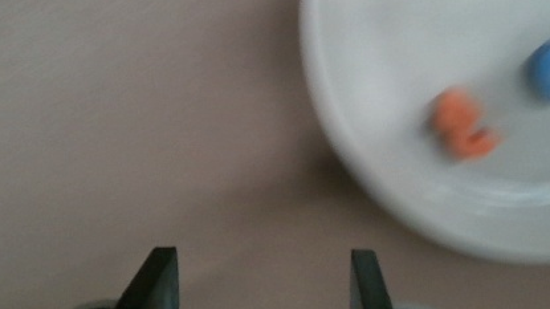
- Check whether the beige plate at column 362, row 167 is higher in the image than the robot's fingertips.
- Yes
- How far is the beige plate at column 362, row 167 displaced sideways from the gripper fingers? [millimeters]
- Right: 35 millimeters
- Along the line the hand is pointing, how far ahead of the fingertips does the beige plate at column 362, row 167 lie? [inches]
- 1.4 inches
